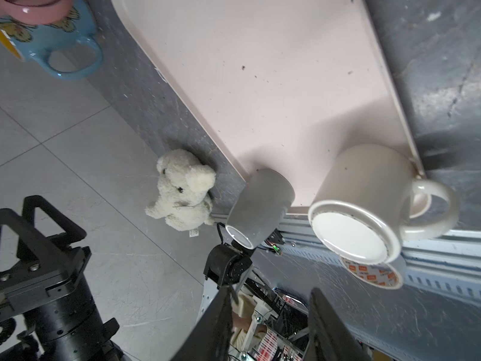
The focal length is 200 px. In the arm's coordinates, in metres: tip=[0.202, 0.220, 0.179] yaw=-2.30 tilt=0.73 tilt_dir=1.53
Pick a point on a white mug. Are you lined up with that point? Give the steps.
White mug: pixel (370, 187)
Going straight down, the gripper lands at: (373, 112)
Gap right in the image ≈ 0.024 m
Gap up in the image ≈ -0.028 m
Image right, in the arm's axes = (cos(yaw), sin(yaw)) = (cos(-2.30), sin(-2.30)) = (-0.666, -0.746)
Image up, in the arm's axes = (-sin(yaw), cos(yaw)) = (0.746, -0.666)
Move = gap right × image right + gap up × image up = 0.024 × (-0.666, -0.746) + (-0.028) × (0.746, -0.666) = (-0.037, 0.001) m
New position = tip + move = (0.202, 0.220) + (-0.037, 0.001) = (0.165, 0.221) m
Length of the move = √((-0.037)² + 0.001²) = 0.037 m
Lined up (within 0.02 m)? 0.037 ≥ 0.02, so no
